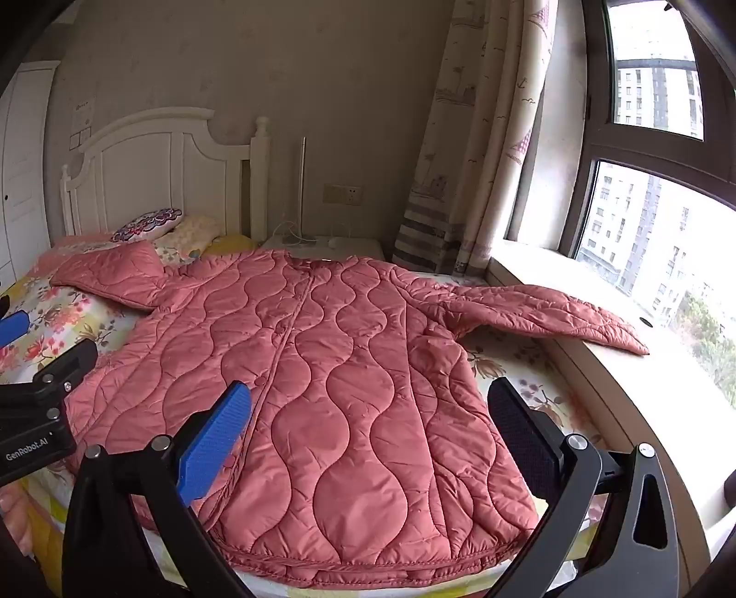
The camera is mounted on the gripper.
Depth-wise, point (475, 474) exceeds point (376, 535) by 57 mm.
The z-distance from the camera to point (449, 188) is 939 mm.
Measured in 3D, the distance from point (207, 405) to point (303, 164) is 1184 mm.
